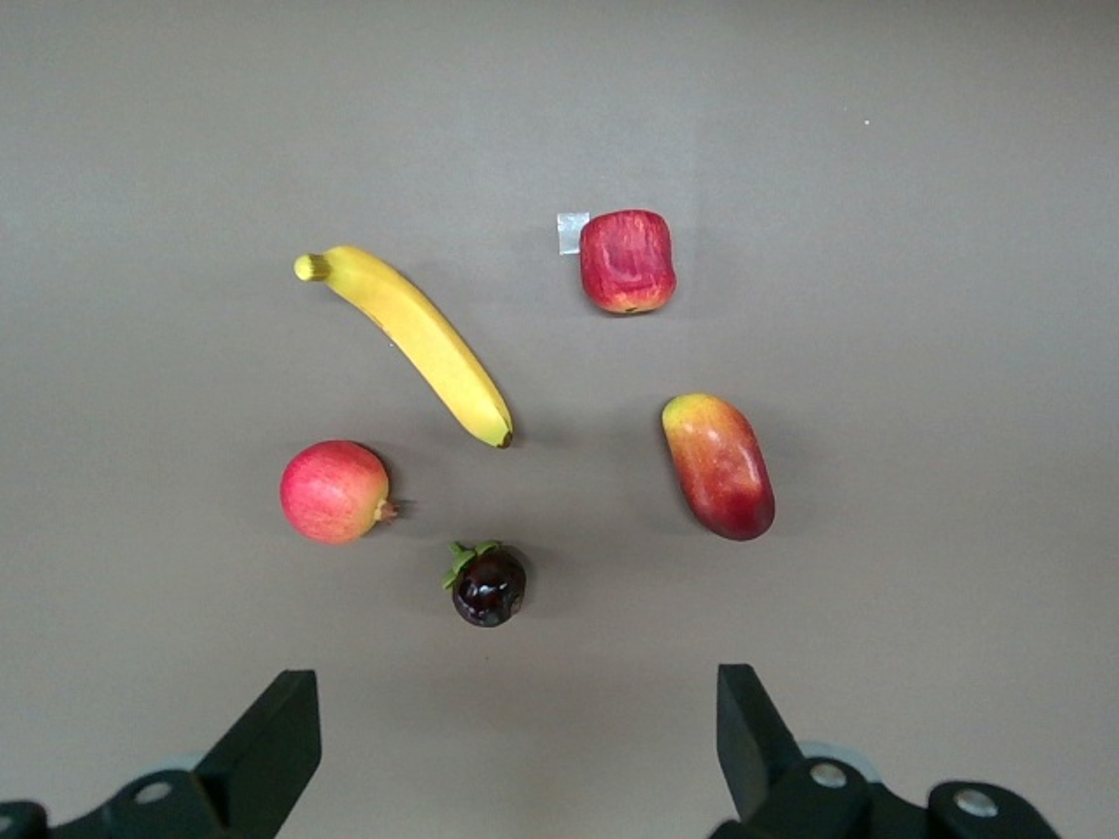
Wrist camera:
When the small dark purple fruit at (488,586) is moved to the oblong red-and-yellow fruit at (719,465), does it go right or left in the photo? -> right
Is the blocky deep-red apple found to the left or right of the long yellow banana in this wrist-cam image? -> right
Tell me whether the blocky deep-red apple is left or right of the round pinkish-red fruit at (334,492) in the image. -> right
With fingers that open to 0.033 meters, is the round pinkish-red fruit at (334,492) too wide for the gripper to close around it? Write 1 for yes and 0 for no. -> 1
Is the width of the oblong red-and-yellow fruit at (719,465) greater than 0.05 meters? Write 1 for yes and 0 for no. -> 1
